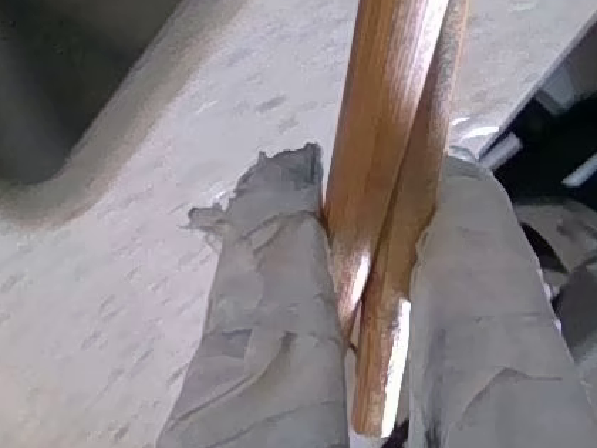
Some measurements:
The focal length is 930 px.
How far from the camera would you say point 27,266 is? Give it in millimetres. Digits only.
236
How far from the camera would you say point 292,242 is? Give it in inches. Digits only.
4.3
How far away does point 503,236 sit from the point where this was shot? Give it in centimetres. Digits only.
10.6
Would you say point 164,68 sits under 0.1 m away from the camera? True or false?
false
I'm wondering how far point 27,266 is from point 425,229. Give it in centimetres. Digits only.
15.2
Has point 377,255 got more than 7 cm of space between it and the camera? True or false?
true
